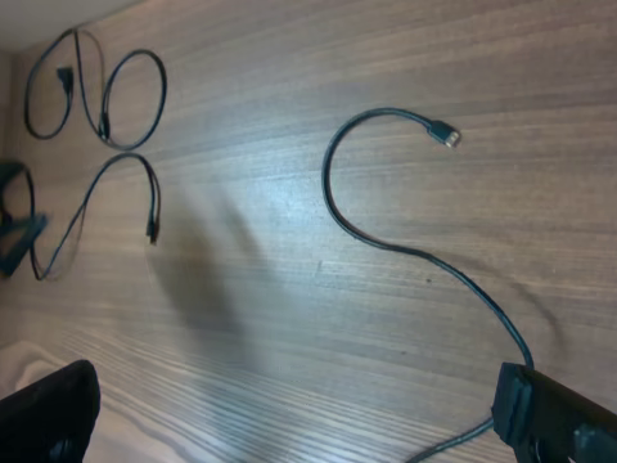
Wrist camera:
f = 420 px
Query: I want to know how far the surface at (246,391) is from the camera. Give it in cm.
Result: The camera is 48.2 cm from the surface at (246,391).
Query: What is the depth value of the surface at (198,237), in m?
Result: Approximately 0.535 m.
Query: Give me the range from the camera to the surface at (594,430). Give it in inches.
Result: Maybe 2.6 in.
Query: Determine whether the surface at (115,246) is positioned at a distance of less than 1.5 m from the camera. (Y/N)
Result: Y
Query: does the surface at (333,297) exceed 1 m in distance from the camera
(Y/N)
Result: N
